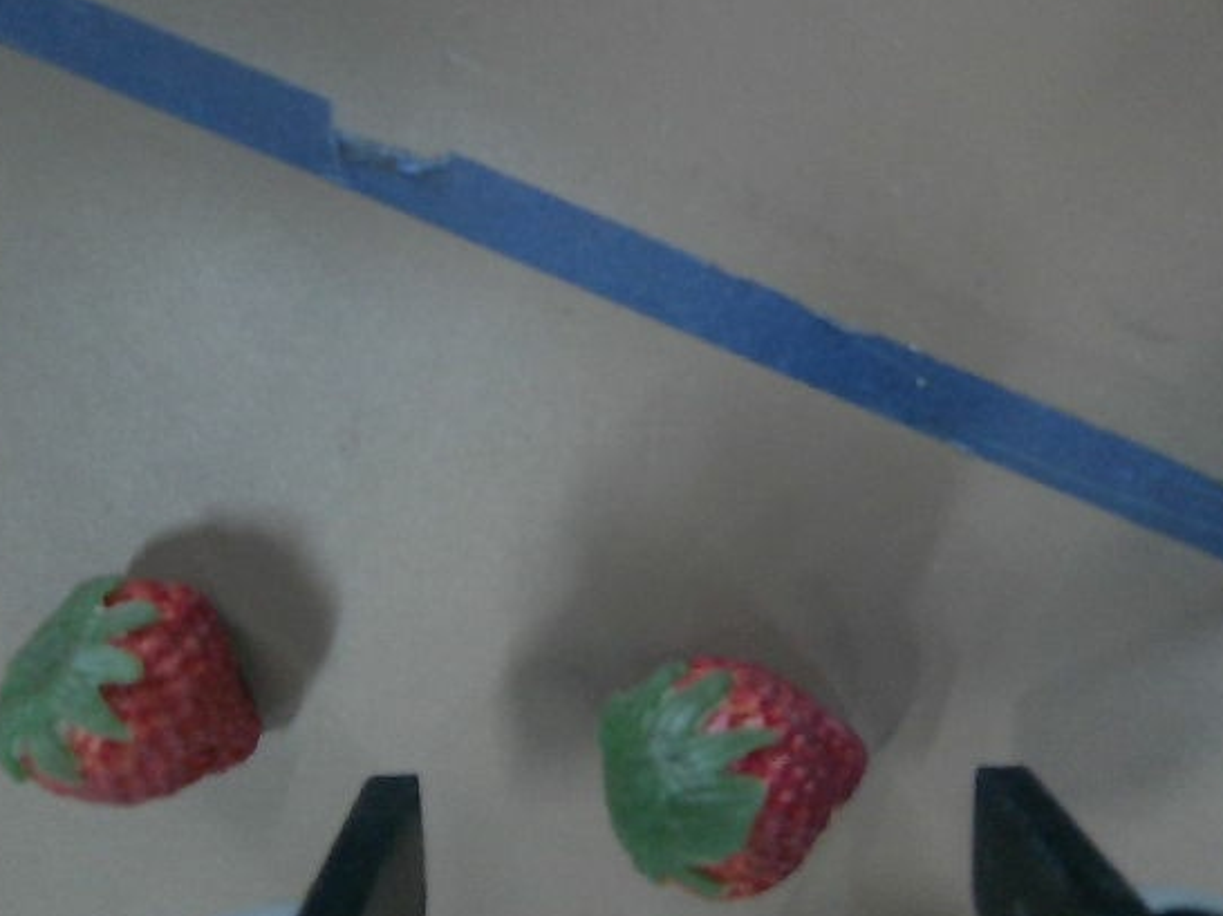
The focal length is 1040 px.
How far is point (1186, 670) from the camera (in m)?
0.145
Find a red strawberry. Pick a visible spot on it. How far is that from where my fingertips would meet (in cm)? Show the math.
Where the fingertips would meet: at (693, 808), depth ≈ 16.0 cm
Red strawberry: at (729, 767), depth ≈ 12.9 cm
Ahead = object depth - fingertip depth = 12.9 - 16.0 = -3.1 cm
Right of the fingertips ≈ 0.2 cm
Down from the fingertips ≈ -1.7 cm
Distance = √(ahead² + right² + down²) = √((-3.1)² + 0.2² + (-1.7)²) = 3.5 cm
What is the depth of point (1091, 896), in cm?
11.4
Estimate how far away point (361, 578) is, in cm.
15.6
